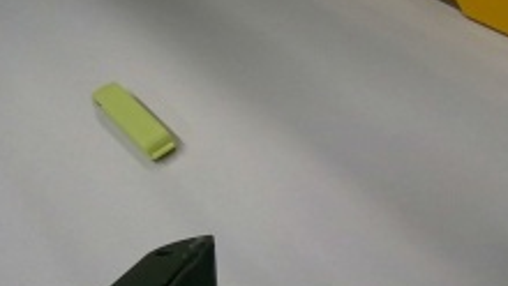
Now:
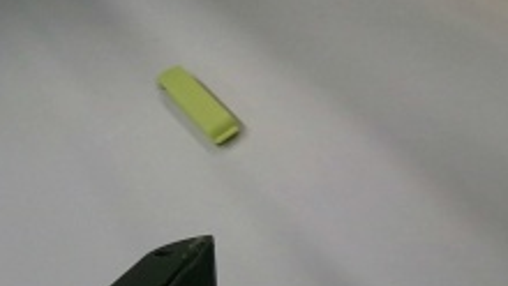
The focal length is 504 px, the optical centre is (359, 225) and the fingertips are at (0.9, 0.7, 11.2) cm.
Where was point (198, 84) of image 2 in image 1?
[135, 100]
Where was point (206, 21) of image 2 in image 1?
[145, 39]
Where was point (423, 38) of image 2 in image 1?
[359, 57]
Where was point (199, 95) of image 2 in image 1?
[136, 111]
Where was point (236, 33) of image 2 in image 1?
[175, 51]
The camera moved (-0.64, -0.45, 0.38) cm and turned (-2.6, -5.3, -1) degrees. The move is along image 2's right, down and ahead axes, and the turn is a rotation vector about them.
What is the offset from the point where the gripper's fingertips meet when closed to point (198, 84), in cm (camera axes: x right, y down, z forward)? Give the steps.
Match in image 1: (135, 100)
Lens distortion: small
Corrected for the turn = (135, 100) rotated by (2.6, 5.3, 1) degrees = (189, 77)
Disparity in x = 189 − 198 = -9 px, too small to triangulate
Depth ≈ 23.7 cm
Right of the camera = (x − centre x) × depth / focal length = (198 − 359) × 23.7 / 504 = -7.6 cm
Down from the camera = (y − centre y) × depth / focal length = (84 − 225) × 23.7 / 504 = -6.6 cm
Offset = (right, down, depth) − fingertips = (-7.6, -6.6, 23.7) − (0.9, 0.7, 11.2) = (-8.5, -7.3, 12.5) cm
Is that point where the fingertips would close? no
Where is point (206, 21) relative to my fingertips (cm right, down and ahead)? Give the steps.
Match in image 1: (145, 39)
Lens distortion: small
Corrected for the turn = (145, 39) rotated by (2.6, 5.3, 1) degrees = (198, 16)
Disparity in x = 198 − 206 = -8 px, too small to triangulate
Depth ≈ 28.3 cm
Right of the camera = (x − centre x) × depth / focal length = (206 − 359) × 28.3 / 504 = -8.6 cm
Down from the camera = (y − centre y) × depth / focal length = (21 − 225) × 28.3 / 504 = -11.5 cm
Offset = (right, down, depth) − fingertips = (-8.6, -11.5, 28.3) − (0.9, 0.7, 11.2) = (-9.5, -12.2, 17.1) cm
Is that point where the fingertips would close? no
